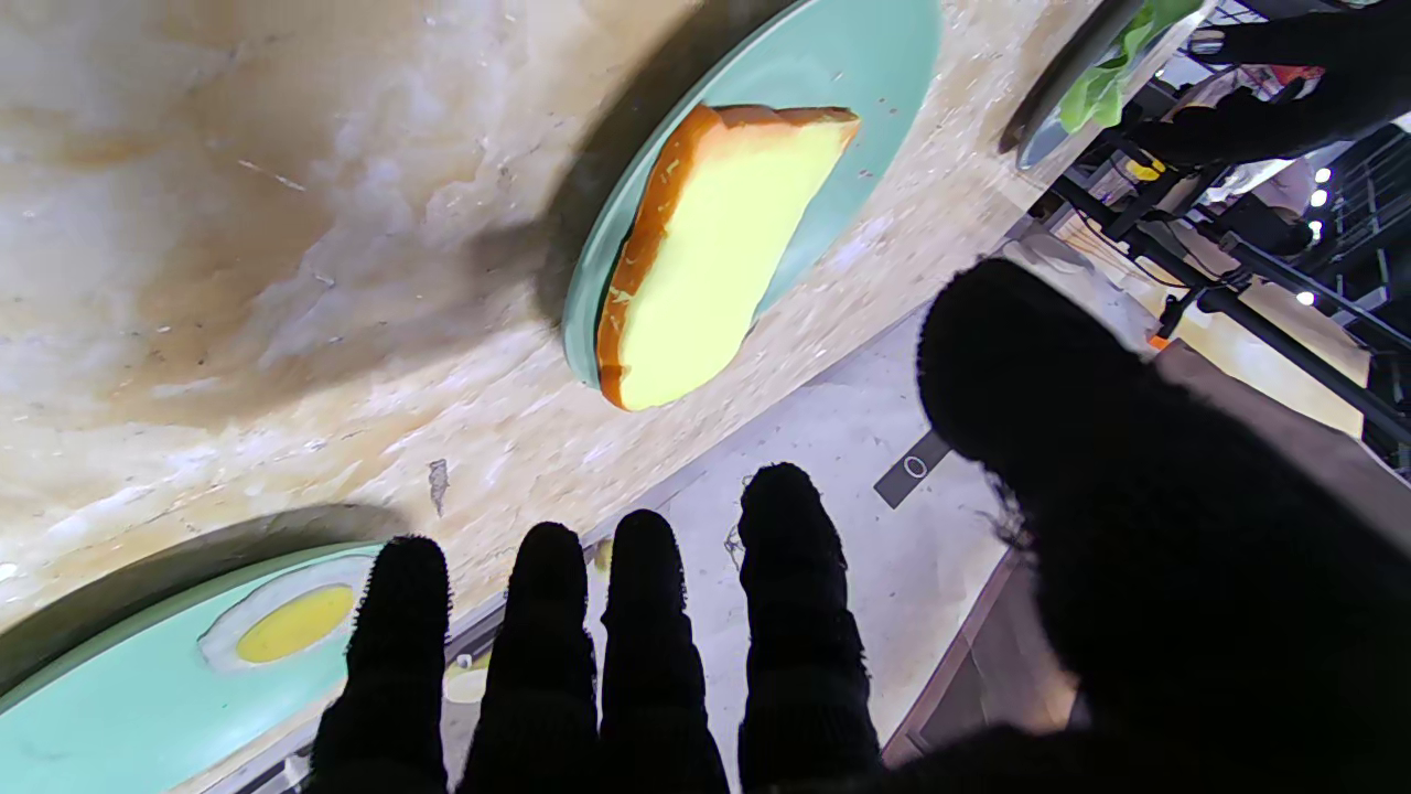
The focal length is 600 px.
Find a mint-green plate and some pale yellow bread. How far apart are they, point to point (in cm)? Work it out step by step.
Mint-green plate: at (840, 53), depth ≈ 20.3 cm
Pale yellow bread: at (746, 161), depth ≈ 19.7 cm
Offset across the image ≈ 5.1 cm
Depth offset = 20.3 − 19.7 = 0.6 cm
Total distance = √(offset across the image² + depth offset²) = √(5.1² + 0.6²) = 5.1 cm
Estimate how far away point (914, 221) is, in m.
0.48
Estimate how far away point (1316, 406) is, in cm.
94.5
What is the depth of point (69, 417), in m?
0.13
